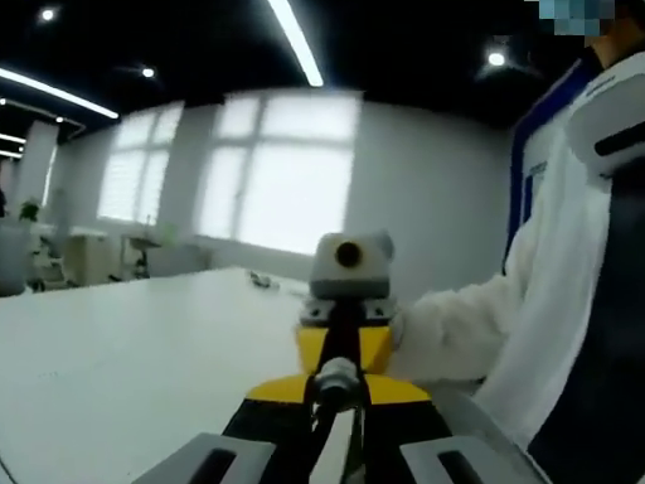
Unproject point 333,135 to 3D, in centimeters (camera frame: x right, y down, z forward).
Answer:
(9.9, -106.3, 251.1)

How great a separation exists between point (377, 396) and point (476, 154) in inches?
109.96

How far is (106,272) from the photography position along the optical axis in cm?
252.4

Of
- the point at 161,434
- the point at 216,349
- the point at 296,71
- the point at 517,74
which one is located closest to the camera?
the point at 161,434

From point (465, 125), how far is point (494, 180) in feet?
2.10

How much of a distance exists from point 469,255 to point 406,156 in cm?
111.6

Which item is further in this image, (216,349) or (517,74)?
(517,74)

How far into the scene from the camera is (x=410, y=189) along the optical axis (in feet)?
7.77

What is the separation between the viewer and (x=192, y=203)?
2789 mm

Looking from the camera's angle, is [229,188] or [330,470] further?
[229,188]

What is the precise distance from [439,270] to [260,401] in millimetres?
2504

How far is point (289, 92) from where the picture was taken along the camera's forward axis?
8.518 ft

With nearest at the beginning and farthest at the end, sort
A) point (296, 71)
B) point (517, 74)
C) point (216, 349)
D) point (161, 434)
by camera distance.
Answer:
point (161, 434) < point (216, 349) < point (517, 74) < point (296, 71)

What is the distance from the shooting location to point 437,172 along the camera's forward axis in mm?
2316

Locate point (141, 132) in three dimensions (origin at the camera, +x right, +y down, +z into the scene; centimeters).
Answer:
(-263.2, -160.7, 298.0)

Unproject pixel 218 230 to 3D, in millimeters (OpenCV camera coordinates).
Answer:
(-1125, -137, 2732)

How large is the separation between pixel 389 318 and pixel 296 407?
5.44 inches

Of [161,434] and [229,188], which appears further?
[229,188]

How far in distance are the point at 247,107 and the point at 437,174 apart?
2172 millimetres

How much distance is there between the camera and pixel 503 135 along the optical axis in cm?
216.9

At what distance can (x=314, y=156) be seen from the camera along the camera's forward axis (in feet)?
8.36

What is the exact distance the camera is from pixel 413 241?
93.02 inches

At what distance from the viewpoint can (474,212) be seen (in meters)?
2.24
